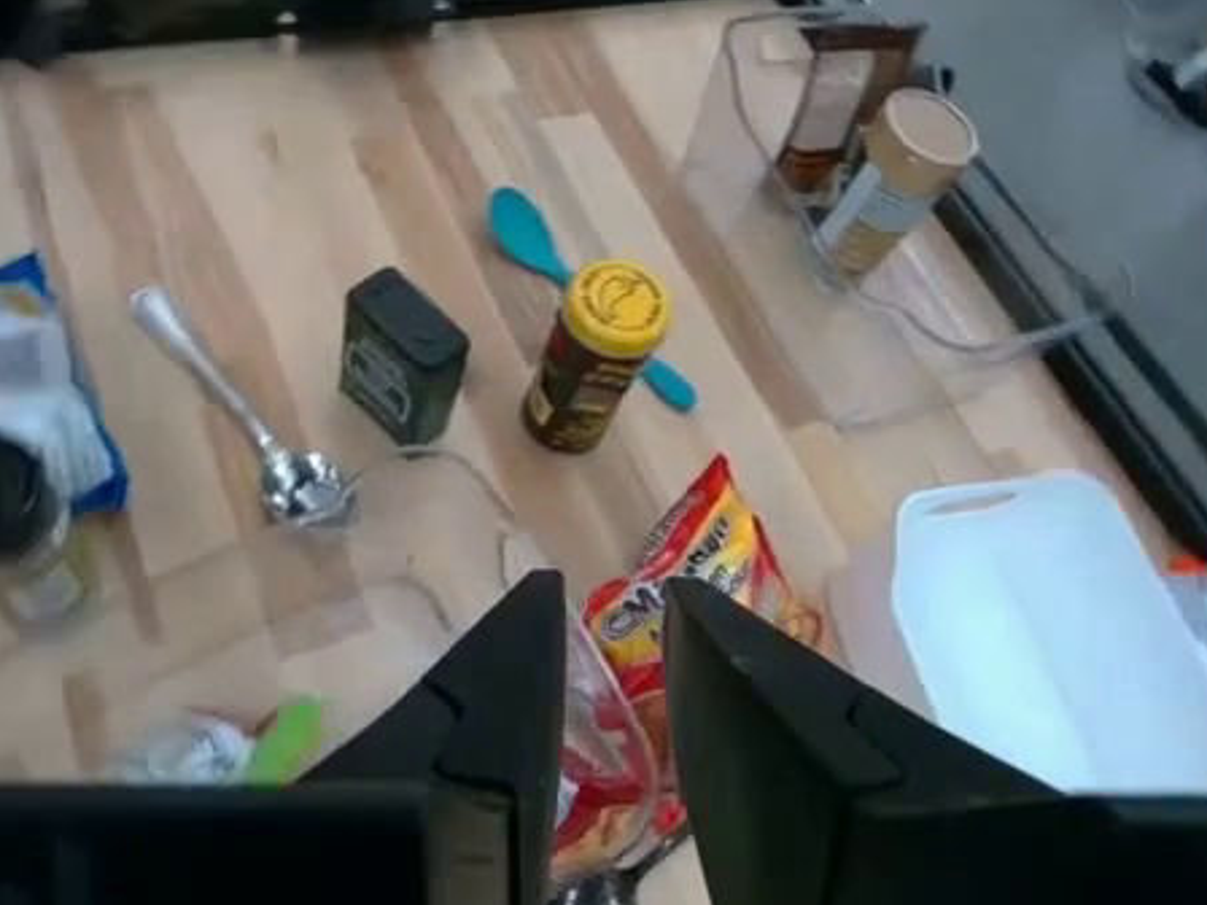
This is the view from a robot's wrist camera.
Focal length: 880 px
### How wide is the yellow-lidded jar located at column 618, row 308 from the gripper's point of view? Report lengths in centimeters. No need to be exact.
Roughly 4 centimeters

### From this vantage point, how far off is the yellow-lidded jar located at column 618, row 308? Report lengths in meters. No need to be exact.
Roughly 0.40 meters

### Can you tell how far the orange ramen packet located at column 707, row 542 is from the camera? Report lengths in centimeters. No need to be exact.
Roughly 40 centimeters

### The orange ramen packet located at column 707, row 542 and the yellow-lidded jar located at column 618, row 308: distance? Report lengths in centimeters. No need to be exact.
Roughly 11 centimeters

